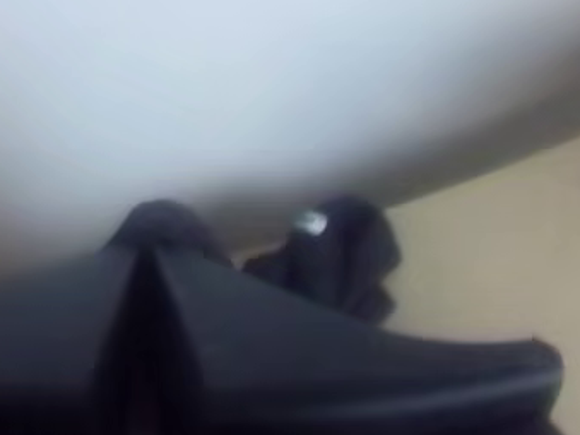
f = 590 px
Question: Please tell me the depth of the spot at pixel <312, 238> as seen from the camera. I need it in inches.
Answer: 14 in.

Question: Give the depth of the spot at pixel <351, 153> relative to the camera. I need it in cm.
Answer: 55 cm.

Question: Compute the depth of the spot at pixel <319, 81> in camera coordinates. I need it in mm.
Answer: 483 mm.

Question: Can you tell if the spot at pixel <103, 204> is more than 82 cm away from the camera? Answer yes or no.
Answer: No.

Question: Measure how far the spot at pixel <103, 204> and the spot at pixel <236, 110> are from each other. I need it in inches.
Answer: 8 in.

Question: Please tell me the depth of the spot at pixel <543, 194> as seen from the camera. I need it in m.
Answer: 0.37 m.

